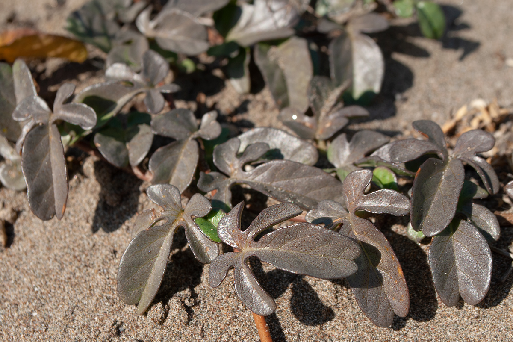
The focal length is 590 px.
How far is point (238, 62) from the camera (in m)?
0.276
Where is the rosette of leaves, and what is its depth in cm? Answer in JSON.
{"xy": [374, 246], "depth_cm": 19.0}
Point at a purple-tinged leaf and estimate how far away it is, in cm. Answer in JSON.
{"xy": [279, 252], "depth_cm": 18.2}
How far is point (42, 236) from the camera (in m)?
0.229
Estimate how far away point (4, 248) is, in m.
0.229
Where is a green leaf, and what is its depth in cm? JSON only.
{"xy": [210, 224], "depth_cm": 20.1}
